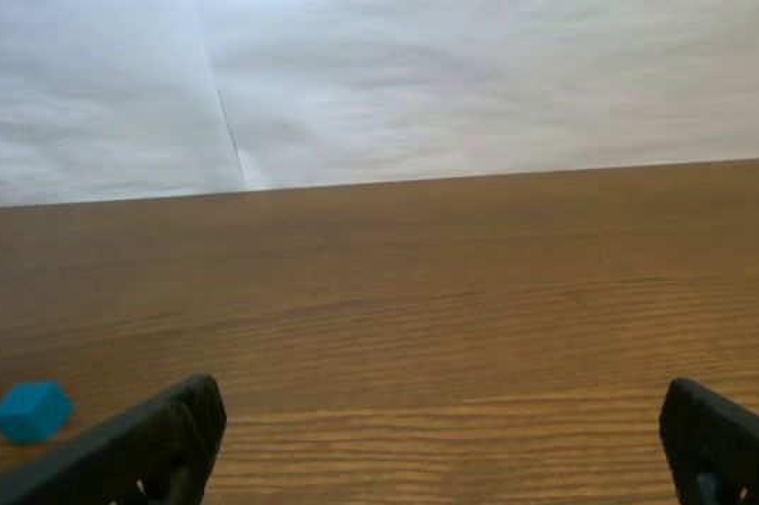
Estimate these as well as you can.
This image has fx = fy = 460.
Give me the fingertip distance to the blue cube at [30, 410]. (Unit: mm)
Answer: 329 mm
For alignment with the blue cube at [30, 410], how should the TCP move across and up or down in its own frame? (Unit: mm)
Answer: left by 262 mm / down by 149 mm
